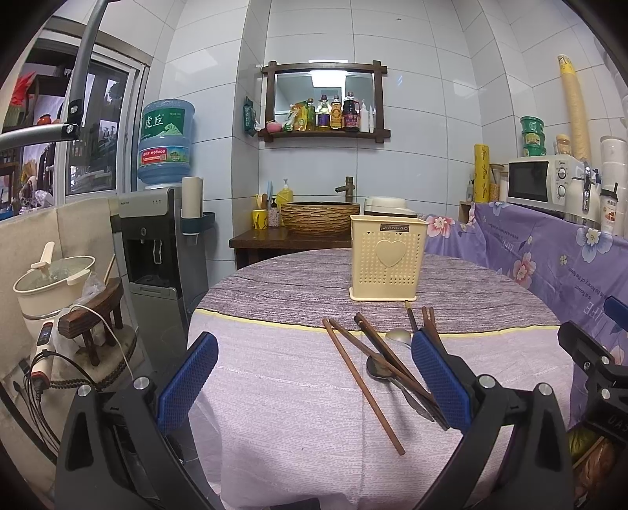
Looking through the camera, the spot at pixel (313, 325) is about 36.6 cm away.
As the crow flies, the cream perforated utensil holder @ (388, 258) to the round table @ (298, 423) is 31.4 cm.
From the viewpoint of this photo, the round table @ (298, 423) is 19.1 cm away.
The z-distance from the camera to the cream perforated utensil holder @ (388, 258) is 41.7 cm.
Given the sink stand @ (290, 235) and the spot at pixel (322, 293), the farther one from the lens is the sink stand @ (290, 235).
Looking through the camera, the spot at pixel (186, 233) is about 86.1 cm away.
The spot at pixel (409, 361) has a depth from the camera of 27.2 cm.
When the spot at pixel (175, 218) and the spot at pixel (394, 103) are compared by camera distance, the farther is the spot at pixel (394, 103).
